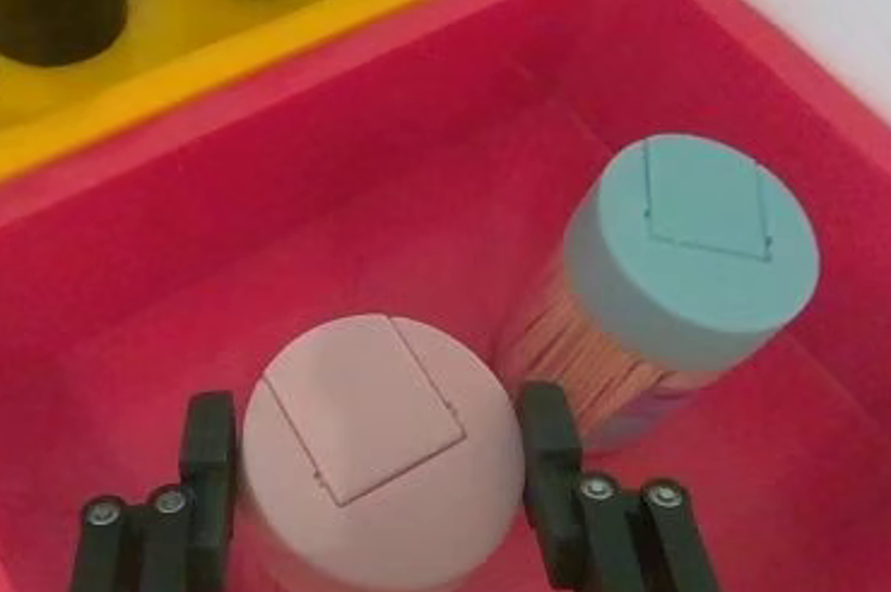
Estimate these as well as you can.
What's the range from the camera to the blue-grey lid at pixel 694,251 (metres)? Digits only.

0.191

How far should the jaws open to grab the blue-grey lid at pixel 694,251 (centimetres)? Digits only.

4.6

